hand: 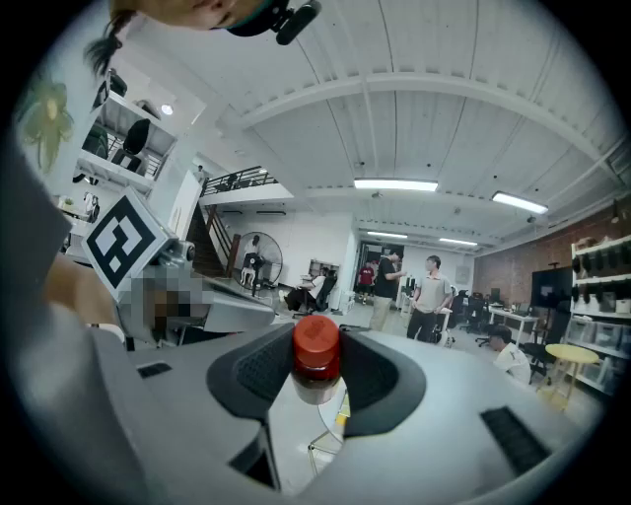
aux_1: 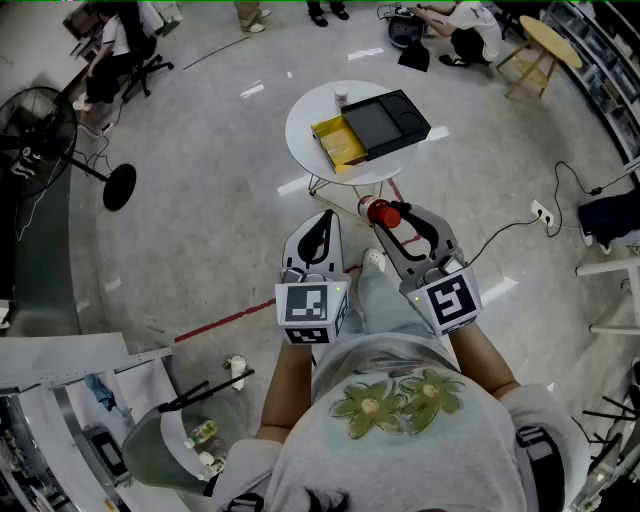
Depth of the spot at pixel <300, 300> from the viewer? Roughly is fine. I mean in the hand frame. 2.9 meters
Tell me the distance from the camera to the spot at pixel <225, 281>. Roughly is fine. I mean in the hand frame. 3.5 meters
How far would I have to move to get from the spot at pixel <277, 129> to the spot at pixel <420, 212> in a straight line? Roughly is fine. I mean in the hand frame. 3.5 meters
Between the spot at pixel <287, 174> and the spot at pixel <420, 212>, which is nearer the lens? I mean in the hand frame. The spot at pixel <287, 174>
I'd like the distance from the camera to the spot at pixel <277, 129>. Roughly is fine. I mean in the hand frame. 1.7 meters
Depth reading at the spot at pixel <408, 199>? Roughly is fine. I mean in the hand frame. 2.8 meters
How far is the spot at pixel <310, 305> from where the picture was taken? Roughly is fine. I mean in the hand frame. 2.7 meters
